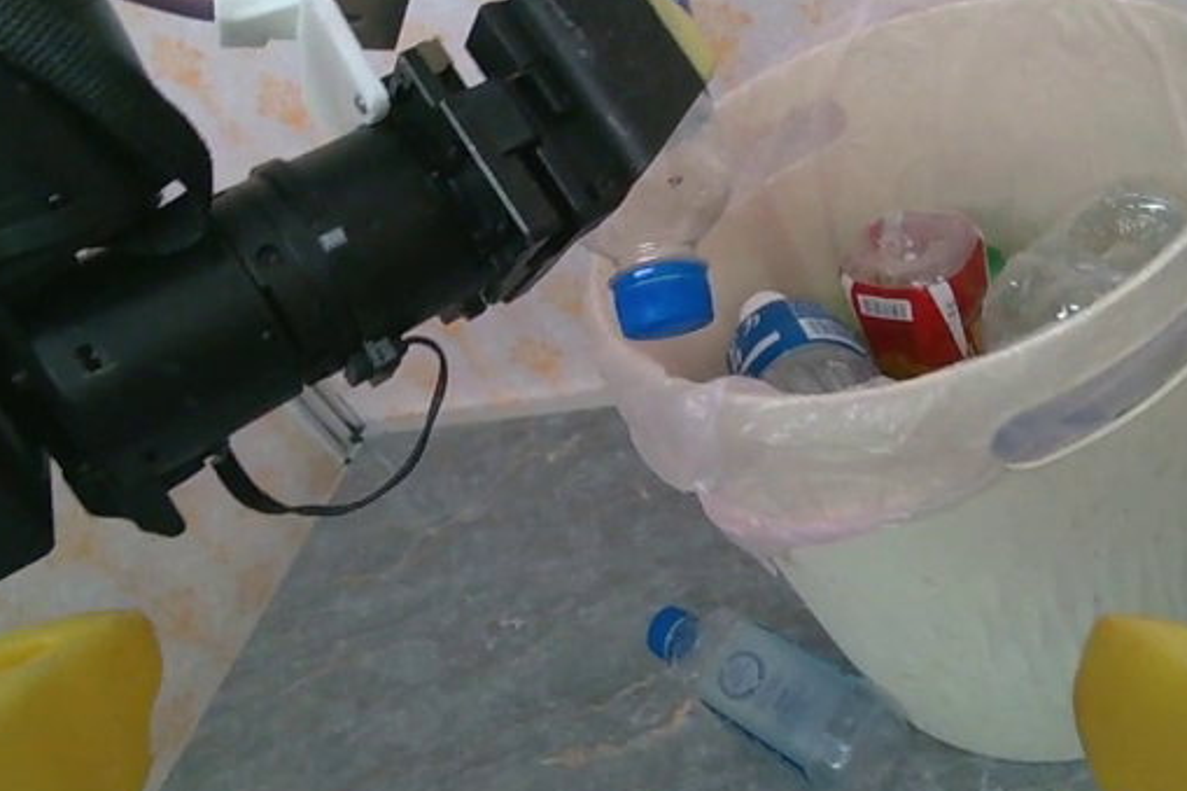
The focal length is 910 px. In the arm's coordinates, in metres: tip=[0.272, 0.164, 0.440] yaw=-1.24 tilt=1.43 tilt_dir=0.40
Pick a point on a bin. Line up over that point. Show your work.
Bin: at (959, 556)
Spot straight below the gripper: below the picture
Offset right in the picture ≈ 0.029 m
Offset up in the picture ≈ 0.167 m
Picture right, in the arm's axes = (cos(yaw), sin(yaw)) = (cos(-1.24), sin(-1.24)) = (0.325, -0.946)
Picture up, in the arm's axes = (-sin(yaw), cos(yaw)) = (0.946, 0.325)
Move = offset right * picture right + offset up * picture up = 0.029 * (0.325, -0.946) + 0.167 * (0.946, 0.325) = (0.167, 0.027) m
Goal = tip + move = (0.272, 0.164) + (0.167, 0.027) = (0.439, 0.191) m
Length of the move = sqrt(0.167^2 + 0.027^2) = 0.169 m
Lined up before the move (within 0.02 m)? 0.169 >= 0.02, so no
